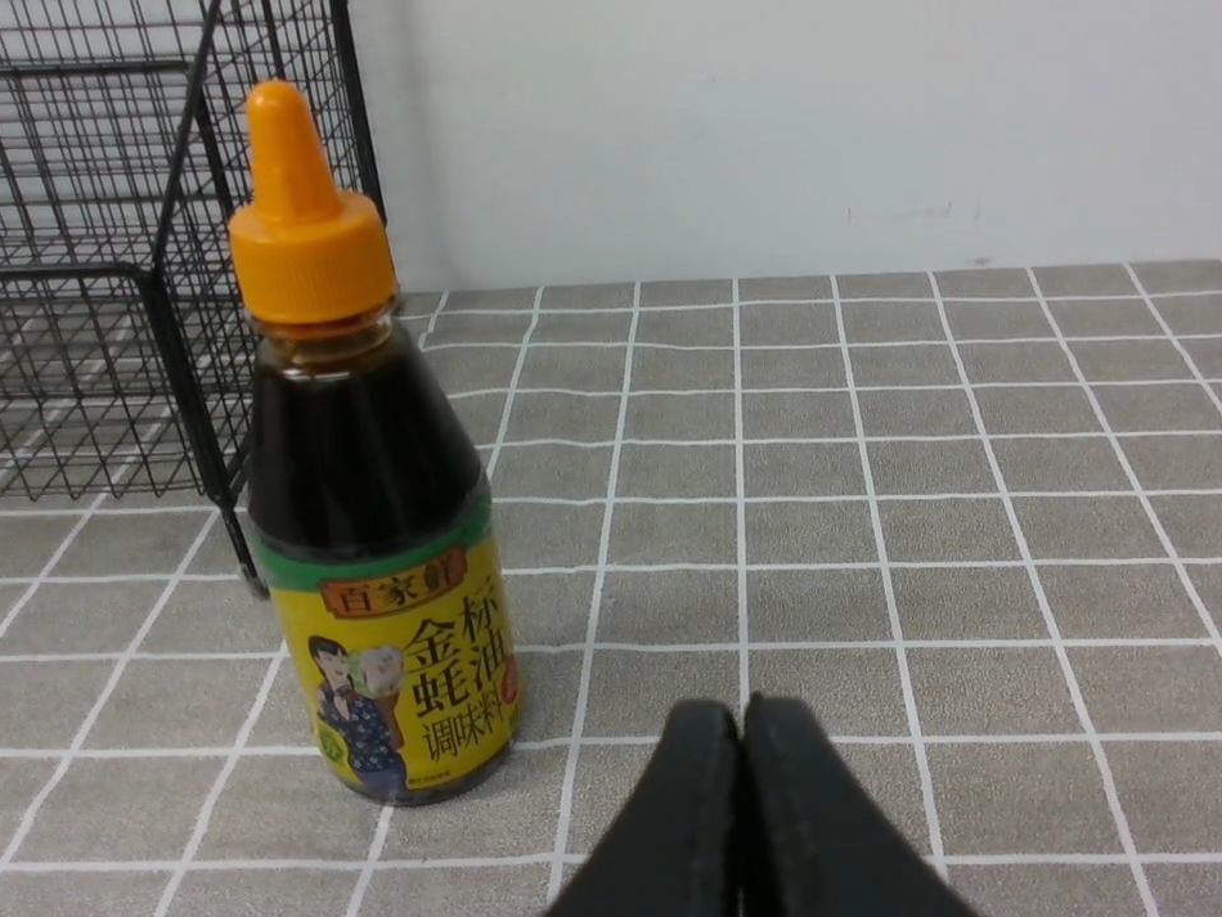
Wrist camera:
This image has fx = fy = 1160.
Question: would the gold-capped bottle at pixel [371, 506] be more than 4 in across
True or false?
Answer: false

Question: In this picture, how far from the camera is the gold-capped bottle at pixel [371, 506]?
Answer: It's roughly 26.7 cm from the lens.

